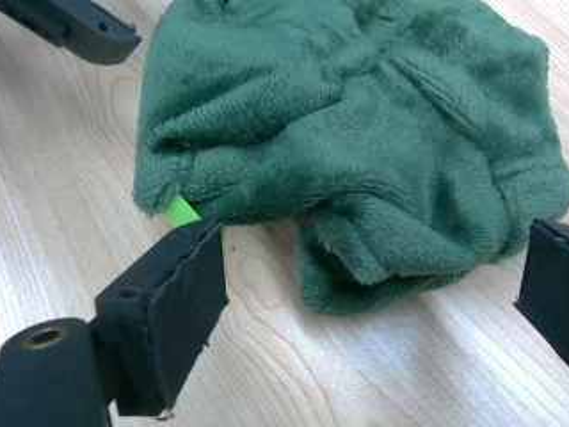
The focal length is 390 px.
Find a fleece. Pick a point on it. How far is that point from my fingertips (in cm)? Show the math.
Where the fingertips would meet: at (369, 243), depth: about 11.2 cm
Fleece: at (345, 116), depth: about 11.7 cm
Forward = object depth - fingertip depth = 11.7 - 11.2 = 0.5 cm
Right of the fingertips: about -0.7 cm
Down from the fingertips: about -3.8 cm
Total distance = sqrt(forward^2 + right^2 + down^2) = sqrt(0.5^2 + (-0.7)^2 + (-3.8)^2) = 3.9 cm
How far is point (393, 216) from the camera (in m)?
0.106
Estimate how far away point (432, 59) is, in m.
0.130
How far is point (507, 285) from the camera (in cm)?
15.2
